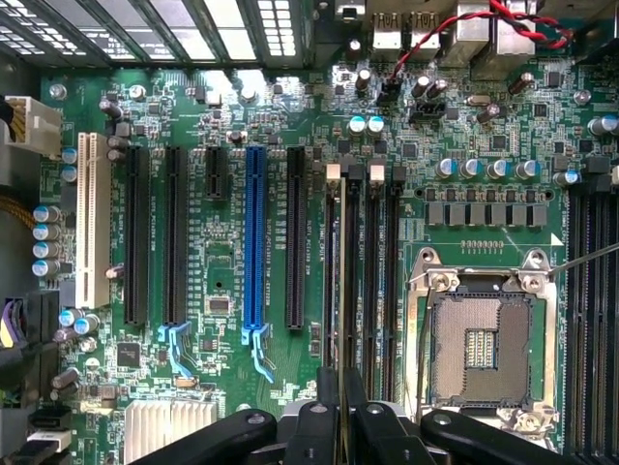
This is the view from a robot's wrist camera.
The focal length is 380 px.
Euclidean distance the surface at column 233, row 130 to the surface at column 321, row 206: 61 mm
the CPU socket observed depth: 194 mm
